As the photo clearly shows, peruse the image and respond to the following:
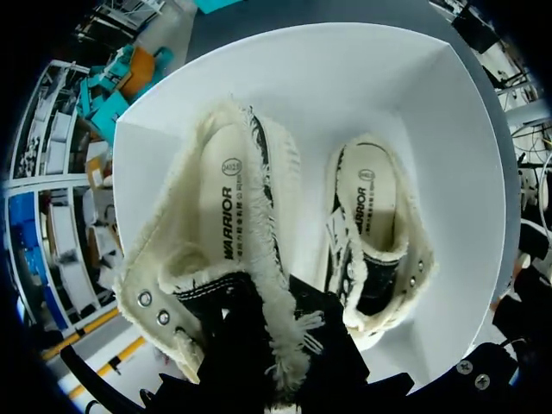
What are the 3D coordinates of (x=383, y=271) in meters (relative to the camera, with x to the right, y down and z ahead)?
(0.088, 0.051, 0.133)

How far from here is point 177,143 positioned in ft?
0.634

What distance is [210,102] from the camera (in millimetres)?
139

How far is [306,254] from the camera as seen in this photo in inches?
8.63

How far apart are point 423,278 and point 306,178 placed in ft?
0.534

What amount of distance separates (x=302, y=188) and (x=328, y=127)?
0.082 m

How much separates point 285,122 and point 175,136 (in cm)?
14.1

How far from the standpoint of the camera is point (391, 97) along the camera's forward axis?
0.518ft

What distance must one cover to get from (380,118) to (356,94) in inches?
1.93

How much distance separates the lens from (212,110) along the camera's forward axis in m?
0.097

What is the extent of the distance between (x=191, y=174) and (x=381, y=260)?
0.153m

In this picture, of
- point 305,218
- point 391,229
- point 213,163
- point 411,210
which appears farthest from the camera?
point 305,218

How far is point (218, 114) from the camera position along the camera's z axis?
9.8cm

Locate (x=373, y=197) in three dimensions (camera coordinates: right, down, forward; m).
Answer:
(0.096, -0.015, 0.173)

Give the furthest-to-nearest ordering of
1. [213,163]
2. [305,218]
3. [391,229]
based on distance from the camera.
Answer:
[305,218] > [391,229] > [213,163]

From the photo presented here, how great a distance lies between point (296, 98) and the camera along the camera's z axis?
164 mm

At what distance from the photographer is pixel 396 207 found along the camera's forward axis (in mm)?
165

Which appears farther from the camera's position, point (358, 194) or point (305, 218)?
point (305, 218)

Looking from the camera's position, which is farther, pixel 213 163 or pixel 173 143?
pixel 173 143

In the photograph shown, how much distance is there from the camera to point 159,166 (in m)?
0.164

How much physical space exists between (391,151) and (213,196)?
0.176 meters

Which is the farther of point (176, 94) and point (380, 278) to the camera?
point (380, 278)

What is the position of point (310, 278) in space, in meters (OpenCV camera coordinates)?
(0.038, 0.085, 0.222)
